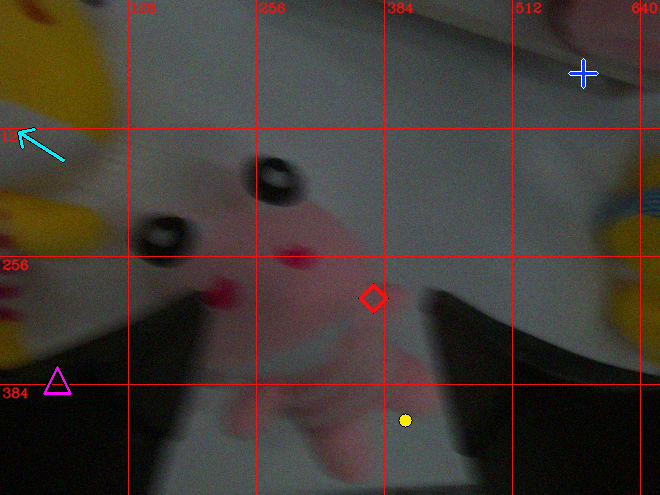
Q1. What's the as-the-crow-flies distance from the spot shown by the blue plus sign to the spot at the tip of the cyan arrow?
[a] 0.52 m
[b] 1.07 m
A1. a

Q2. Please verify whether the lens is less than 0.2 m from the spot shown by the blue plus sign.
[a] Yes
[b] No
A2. b

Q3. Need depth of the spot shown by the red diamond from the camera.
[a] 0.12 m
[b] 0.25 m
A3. b

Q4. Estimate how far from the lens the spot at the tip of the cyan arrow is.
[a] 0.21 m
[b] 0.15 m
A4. b

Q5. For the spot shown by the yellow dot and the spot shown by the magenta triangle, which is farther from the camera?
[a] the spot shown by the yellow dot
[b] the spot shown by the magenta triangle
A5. a

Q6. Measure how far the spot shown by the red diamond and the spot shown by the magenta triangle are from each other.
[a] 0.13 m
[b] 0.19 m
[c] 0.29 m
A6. b

